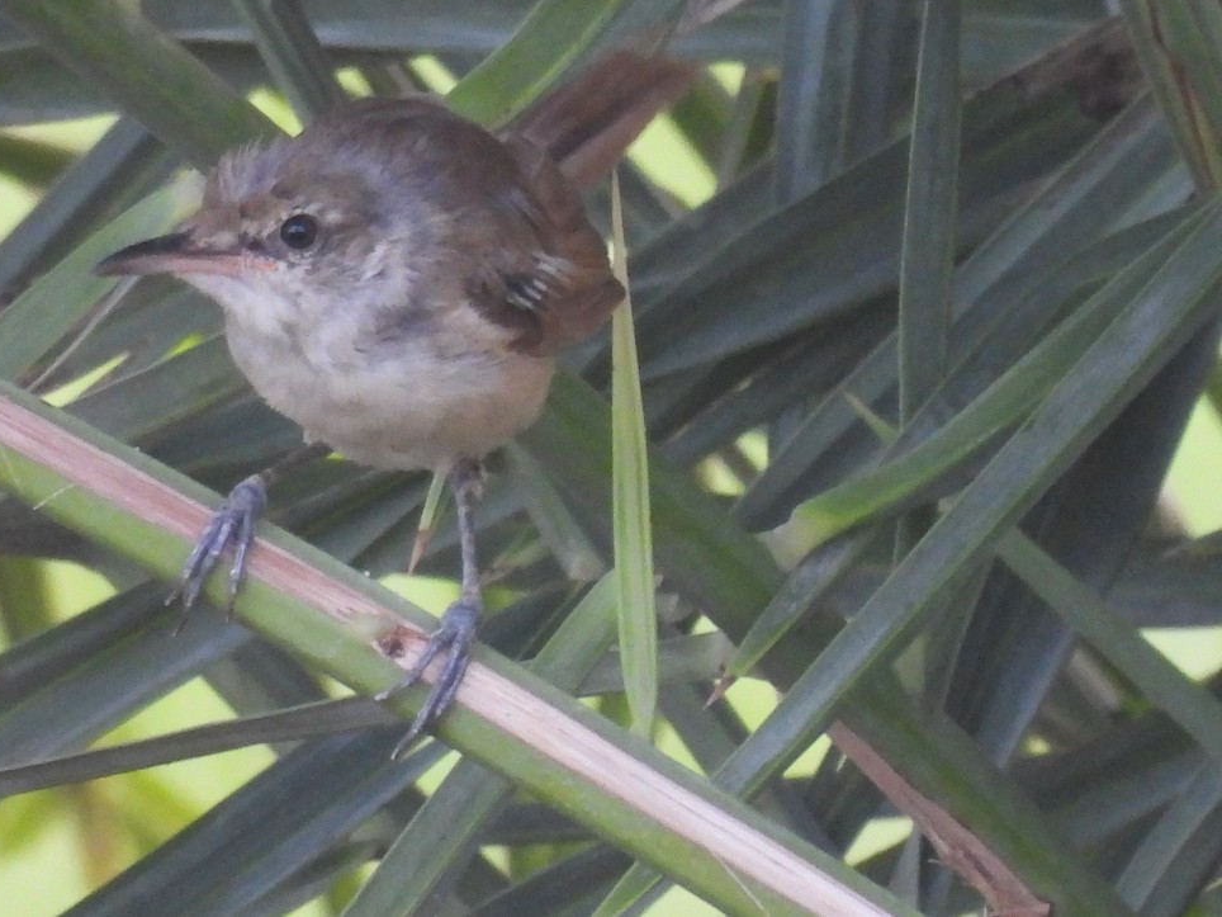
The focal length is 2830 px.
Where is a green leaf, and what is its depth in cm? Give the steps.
Position in the image: (631, 507)
Edges: (614, 184), (645, 736)
Span in the image = √((645 - 614)² + (736 - 184)²) = 553 px
Real span ≈ 6.9 cm
Distance from the camera = focal length · real span / span in the image = 2830 · 6.9 / 553 = 35.3 cm
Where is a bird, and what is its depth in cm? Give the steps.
Position in the image: (407, 292)
Edges: (231, 603), (620, 55)
Span in the image = √((620 - 231)² + (603 - 55)²) = 672 px
Real span ≈ 10.8 cm
Distance from the camera = focal length · real span / span in the image = 2830 · 10.8 / 672 = 45.5 cm
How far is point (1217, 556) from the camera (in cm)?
48.5
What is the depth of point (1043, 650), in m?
0.456
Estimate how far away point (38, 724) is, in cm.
43.7
